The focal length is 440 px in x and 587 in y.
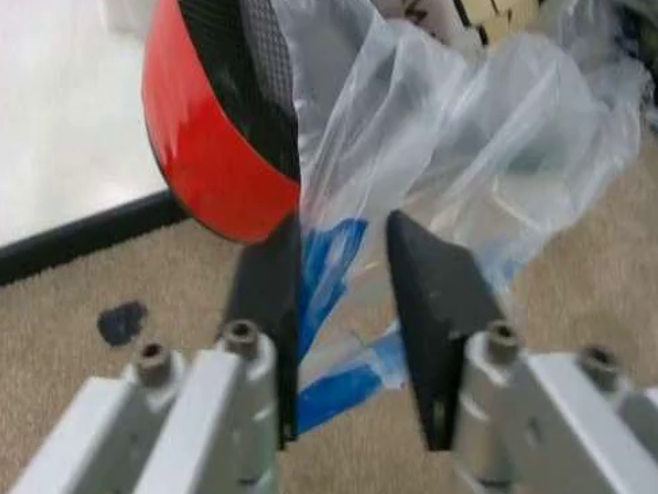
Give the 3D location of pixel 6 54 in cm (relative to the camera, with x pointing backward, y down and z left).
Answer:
(-41.9, -14.4, 32.2)

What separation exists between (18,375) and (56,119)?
0.791 ft

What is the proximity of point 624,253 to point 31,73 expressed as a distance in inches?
32.14

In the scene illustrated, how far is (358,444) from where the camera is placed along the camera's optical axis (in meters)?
0.52

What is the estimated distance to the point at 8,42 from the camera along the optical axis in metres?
0.41

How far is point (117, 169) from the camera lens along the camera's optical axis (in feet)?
1.81

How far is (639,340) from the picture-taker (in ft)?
2.02

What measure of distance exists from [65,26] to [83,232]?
8.76 inches

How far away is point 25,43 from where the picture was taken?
0.42 m

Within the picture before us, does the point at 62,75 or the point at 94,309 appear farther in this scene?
the point at 94,309

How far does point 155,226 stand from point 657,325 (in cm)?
71.7

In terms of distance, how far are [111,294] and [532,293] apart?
593 mm

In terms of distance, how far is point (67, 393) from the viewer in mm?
518

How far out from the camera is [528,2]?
10.52 inches

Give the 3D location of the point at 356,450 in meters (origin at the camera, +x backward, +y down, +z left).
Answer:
(-0.520, 0.179, -0.033)

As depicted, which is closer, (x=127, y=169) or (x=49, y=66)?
(x=49, y=66)

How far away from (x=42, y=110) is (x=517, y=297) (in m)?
0.64

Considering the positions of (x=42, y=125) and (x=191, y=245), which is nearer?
(x=42, y=125)

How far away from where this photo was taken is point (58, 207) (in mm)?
545

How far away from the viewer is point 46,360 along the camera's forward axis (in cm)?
53.2

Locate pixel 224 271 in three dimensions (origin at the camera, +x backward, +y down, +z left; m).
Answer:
(-0.622, 0.026, 0.150)
